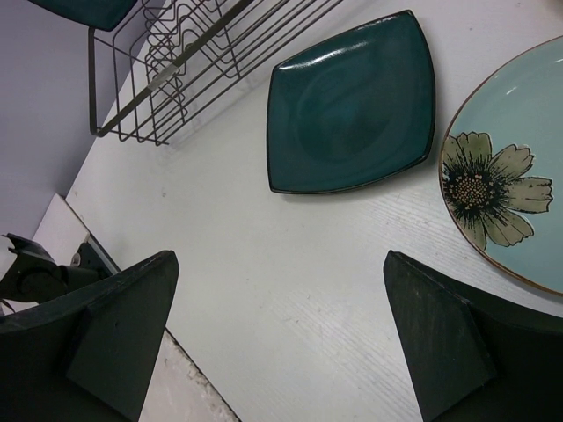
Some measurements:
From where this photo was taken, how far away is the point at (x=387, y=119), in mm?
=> 331 mm
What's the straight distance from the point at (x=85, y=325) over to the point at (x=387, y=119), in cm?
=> 31.4 cm
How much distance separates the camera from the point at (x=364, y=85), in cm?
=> 35.7 cm
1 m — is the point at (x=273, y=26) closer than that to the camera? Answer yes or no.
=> yes
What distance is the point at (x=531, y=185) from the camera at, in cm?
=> 26.3 cm
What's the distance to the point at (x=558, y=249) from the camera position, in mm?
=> 242 mm
